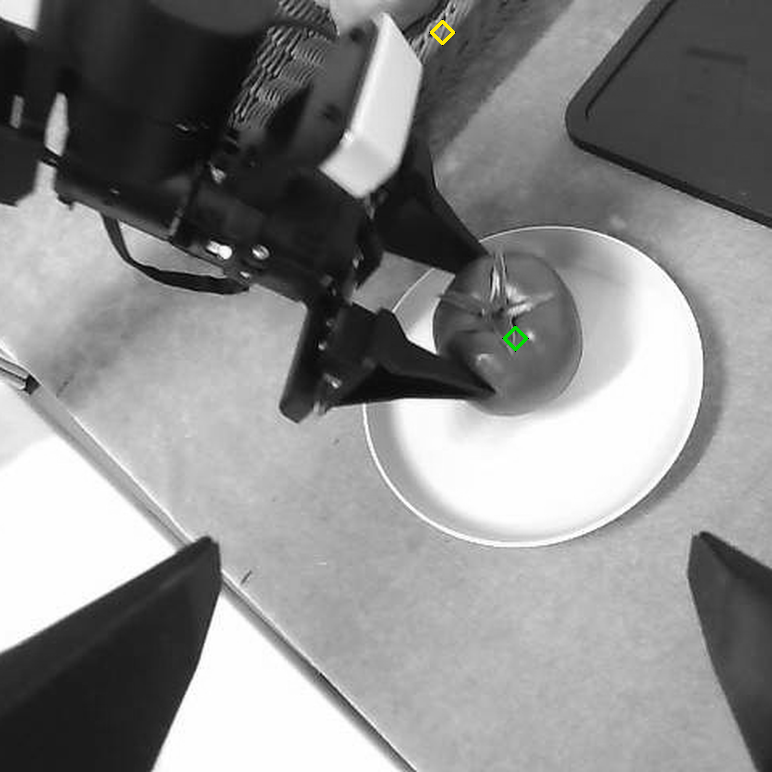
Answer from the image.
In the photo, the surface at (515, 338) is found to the right of the gripper.
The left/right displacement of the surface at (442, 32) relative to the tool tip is 7 millimetres to the left.
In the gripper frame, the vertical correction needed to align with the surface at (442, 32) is 111 millimetres up.
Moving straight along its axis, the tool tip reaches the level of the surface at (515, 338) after 215 millimetres.
